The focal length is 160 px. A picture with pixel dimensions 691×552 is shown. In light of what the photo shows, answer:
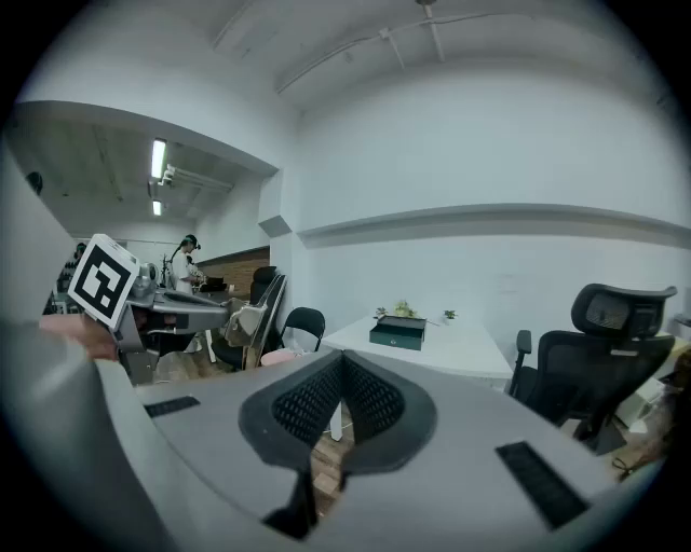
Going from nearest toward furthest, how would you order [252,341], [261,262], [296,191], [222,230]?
[252,341] → [296,191] → [261,262] → [222,230]

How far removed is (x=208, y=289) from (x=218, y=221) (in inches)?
62.73

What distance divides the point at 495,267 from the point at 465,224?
33.2 cm

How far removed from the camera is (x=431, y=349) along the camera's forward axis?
600mm

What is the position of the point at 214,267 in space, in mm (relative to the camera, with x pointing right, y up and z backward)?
(-3190, 136, -3303)

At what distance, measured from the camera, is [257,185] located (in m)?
2.104

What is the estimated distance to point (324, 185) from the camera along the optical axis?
132.5cm

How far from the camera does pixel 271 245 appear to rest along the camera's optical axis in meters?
1.678

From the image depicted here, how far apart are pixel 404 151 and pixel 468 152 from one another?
42.4 centimetres

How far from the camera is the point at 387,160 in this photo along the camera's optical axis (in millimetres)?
1022

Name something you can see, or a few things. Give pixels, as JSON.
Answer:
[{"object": "box", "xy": [397, 332]}]

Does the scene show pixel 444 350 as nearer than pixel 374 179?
Yes

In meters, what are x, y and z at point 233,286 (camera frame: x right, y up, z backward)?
(-1.989, -0.224, -2.536)

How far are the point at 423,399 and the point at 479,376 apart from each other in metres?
0.619

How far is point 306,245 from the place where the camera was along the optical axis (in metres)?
1.614

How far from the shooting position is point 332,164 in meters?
1.290

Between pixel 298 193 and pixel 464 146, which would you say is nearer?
pixel 464 146

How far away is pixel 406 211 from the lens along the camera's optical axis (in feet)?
3.195
